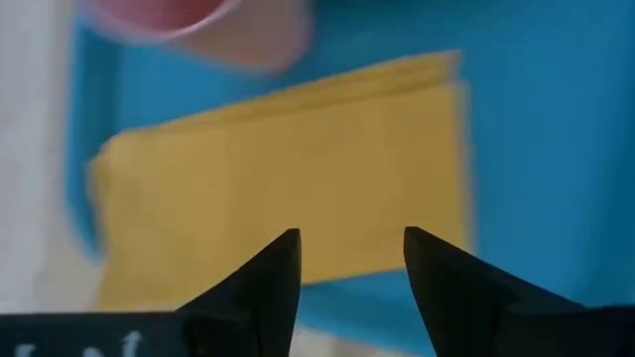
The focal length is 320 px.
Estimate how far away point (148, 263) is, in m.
0.220
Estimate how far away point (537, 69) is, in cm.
18.2
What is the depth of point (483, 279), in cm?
6.7
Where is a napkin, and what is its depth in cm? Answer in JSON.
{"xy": [288, 170], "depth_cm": 20.9}
